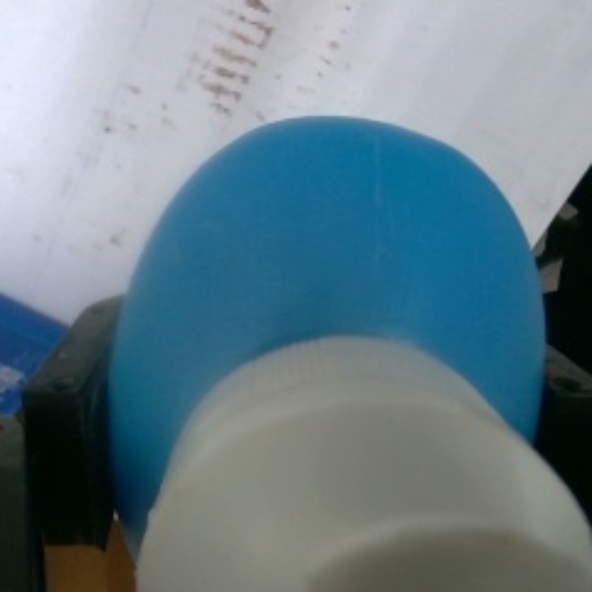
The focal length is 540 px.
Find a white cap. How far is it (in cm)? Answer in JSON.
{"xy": [356, 482], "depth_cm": 4.6}
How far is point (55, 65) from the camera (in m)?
0.355
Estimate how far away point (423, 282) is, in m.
0.074
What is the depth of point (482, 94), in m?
0.341
